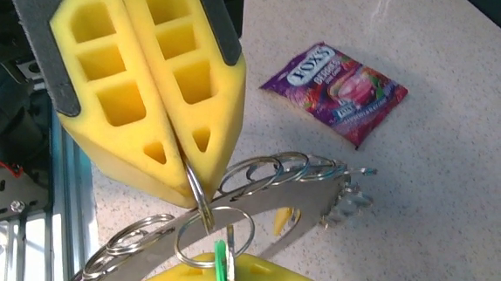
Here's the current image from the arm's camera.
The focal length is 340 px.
Can you estimate how wide the candy packet actually is?
(A) 92 mm (B) 268 mm (C) 157 mm
=> (C) 157 mm
